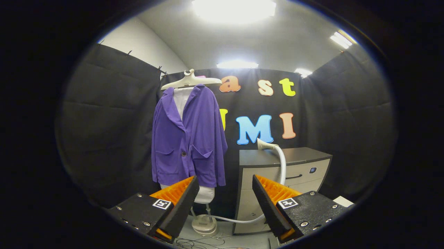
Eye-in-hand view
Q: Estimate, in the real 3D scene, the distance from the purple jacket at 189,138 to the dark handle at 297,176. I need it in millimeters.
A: 529 mm
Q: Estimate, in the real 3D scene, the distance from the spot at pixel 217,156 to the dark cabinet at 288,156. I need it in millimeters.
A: 355 mm
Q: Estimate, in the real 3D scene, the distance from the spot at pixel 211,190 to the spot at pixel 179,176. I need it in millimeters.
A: 161 mm
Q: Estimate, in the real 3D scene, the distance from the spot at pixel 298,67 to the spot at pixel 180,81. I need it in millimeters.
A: 3432 mm
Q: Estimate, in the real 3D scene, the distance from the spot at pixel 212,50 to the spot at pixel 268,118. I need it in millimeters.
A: 2425 mm
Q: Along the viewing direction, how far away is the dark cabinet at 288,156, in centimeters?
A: 50.2 cm
